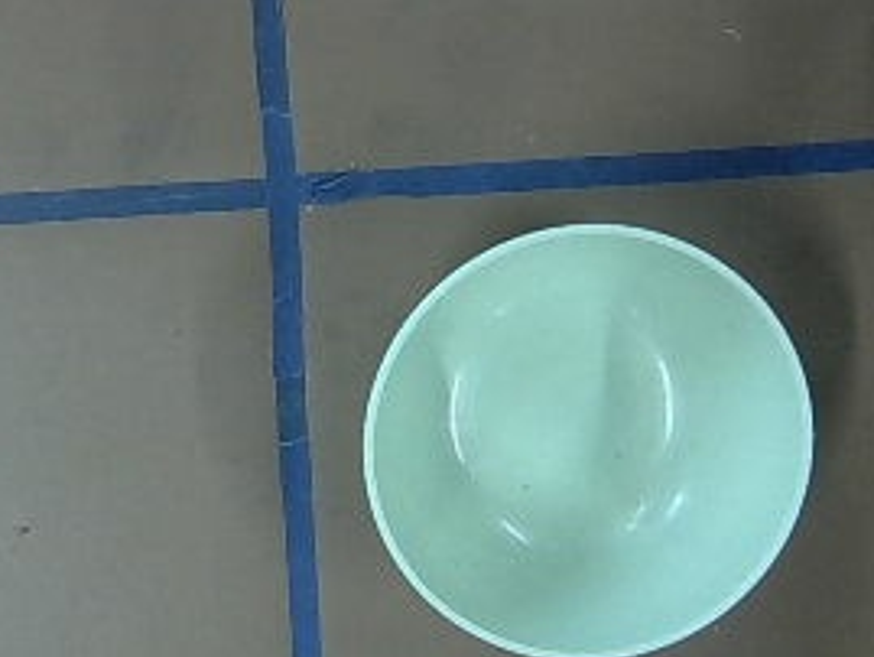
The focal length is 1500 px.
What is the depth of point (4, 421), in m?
0.508
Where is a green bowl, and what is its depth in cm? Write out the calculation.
Position in the image: (586, 408)
Edges: (365, 443), (810, 443)
Size in the image = 810 − 365 = 445 px
True size ≈ 13.5 cm
Distance from the camera = focal length × true size / size in the image = 1500 × 13.5 / 445 = 45.5 cm
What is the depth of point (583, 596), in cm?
48.3
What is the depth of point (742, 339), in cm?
46.3
